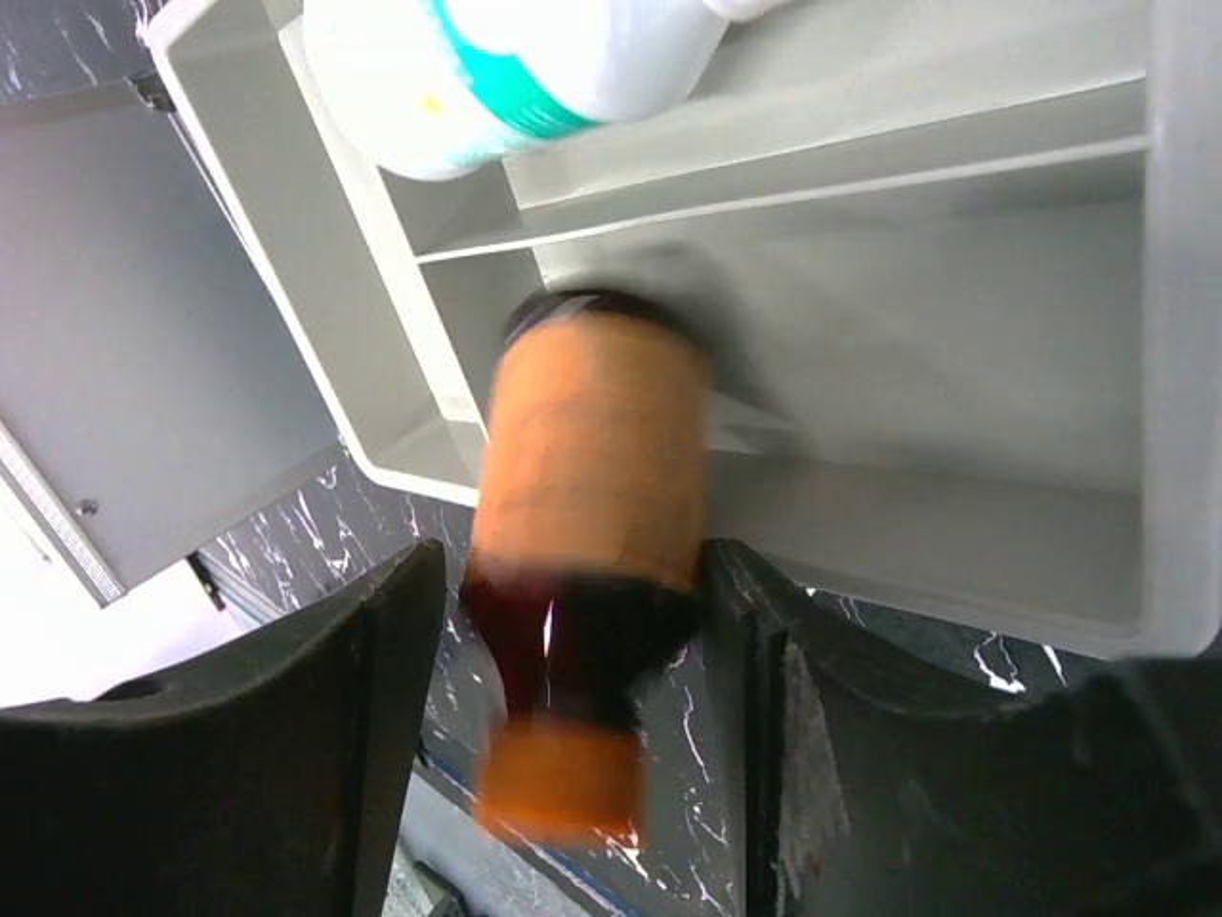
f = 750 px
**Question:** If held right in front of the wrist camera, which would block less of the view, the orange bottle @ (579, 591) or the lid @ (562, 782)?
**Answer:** the lid

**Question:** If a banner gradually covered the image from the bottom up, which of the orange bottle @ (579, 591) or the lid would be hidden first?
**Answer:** the lid

